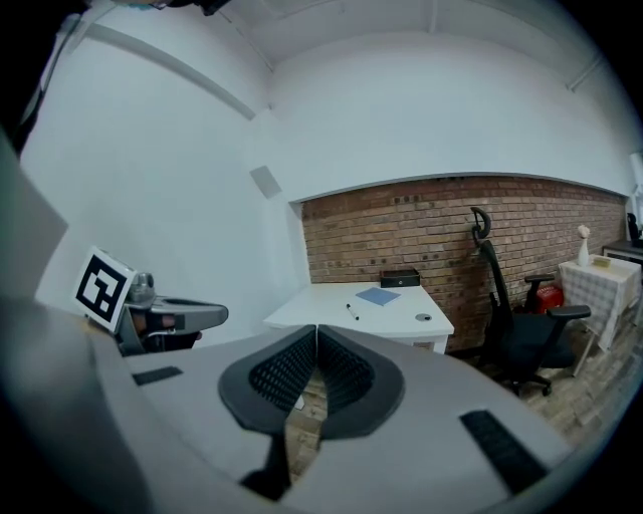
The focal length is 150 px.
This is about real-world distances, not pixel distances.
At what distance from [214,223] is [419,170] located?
3.910ft

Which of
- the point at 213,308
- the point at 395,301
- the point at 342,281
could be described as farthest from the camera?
the point at 342,281

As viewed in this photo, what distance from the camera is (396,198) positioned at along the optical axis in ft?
3.113

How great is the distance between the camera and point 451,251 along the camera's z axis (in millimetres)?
846

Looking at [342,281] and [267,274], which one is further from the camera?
[342,281]

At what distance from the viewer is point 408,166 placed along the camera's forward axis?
0.769 meters

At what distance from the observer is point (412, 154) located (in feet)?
2.452

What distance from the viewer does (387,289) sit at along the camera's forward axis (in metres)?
0.872

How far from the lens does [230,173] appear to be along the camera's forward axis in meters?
0.770

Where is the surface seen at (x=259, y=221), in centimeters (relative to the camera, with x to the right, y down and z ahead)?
(-41.9, -21.7, 98.8)

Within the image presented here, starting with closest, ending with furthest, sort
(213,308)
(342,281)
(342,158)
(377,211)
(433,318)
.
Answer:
(213,308) → (433,318) → (342,158) → (377,211) → (342,281)

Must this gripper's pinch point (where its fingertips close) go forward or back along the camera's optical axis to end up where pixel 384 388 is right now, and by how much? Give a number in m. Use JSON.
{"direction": "back", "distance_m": 0.065}

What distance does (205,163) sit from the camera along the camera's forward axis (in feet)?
2.006

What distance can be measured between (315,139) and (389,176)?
58.2 centimetres

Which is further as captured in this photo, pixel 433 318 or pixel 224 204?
pixel 224 204

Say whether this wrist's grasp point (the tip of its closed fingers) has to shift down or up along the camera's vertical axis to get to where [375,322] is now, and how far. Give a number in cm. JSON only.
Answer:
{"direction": "down", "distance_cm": 22.7}

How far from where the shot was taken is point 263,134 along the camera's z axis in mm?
961

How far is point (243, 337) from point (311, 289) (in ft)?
1.797

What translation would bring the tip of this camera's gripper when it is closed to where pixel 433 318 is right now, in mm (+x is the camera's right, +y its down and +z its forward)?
(449, 205, 378)

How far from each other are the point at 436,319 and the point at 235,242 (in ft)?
3.403

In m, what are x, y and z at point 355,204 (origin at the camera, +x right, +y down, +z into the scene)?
(0.250, -0.353, 1.054)

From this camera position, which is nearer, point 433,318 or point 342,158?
point 433,318

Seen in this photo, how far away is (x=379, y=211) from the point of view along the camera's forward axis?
1.000 meters

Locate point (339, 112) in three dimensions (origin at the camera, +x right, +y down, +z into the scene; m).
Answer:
(0.132, -1.003, 0.850)

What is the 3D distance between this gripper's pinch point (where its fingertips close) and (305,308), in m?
0.715

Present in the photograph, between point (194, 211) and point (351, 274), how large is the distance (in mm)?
1043

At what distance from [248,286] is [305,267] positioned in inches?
18.81
